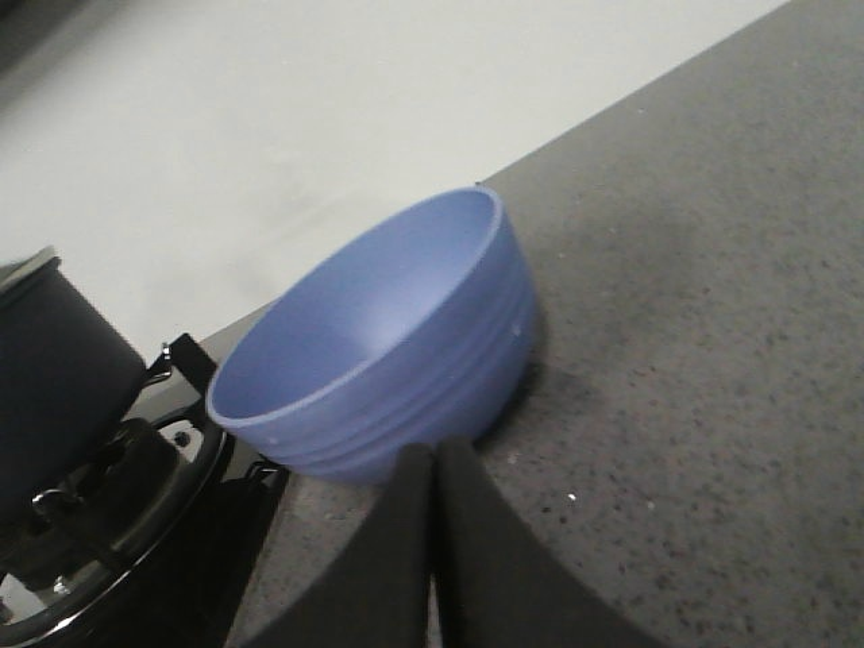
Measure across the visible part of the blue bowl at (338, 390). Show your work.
Physical size ≈ 12.0 cm
Opposite edges: (246, 439), (526, 271)
Size in pixels = √((526 − 246)² + (439 − 271)²) = 327 px
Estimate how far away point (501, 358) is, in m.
0.24
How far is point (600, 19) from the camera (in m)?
0.51
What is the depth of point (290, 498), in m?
0.33
